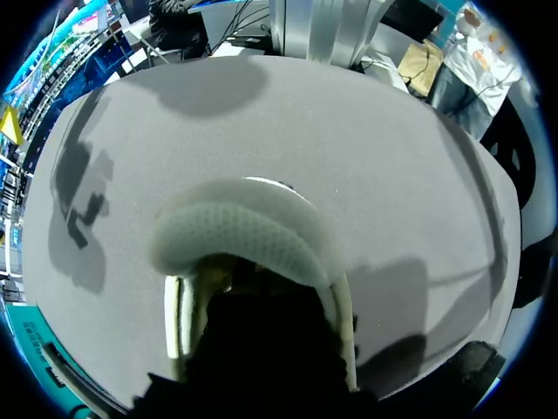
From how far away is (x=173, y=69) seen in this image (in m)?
0.209

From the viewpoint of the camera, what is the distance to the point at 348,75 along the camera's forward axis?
201mm

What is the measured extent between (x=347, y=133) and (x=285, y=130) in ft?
0.217

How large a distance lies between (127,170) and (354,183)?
0.808 ft

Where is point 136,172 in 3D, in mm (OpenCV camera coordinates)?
(-153, -41, 162)

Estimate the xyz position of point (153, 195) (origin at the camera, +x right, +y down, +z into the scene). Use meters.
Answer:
(-0.119, -0.013, 0.156)

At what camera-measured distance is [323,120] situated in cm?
17.6

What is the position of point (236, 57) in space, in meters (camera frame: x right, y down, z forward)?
(-0.056, -0.235, 0.211)

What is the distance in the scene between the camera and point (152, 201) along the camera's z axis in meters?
0.154

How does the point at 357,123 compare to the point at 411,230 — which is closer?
the point at 411,230

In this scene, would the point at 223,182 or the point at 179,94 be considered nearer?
the point at 223,182

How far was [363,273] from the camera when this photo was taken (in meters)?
0.139

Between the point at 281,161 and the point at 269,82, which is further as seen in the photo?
the point at 269,82

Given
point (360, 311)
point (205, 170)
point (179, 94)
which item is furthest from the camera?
point (179, 94)

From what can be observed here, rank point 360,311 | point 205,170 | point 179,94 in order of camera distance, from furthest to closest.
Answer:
point 179,94 → point 205,170 → point 360,311

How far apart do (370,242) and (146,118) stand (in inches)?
11.75

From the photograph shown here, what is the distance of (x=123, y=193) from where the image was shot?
15.7 centimetres

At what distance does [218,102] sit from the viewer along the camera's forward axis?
0.183 meters

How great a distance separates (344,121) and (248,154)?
11.3cm

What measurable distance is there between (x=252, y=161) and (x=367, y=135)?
12.8 cm

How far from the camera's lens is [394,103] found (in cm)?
19.0

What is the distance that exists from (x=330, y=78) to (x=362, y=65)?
579 mm

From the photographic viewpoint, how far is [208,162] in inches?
6.44
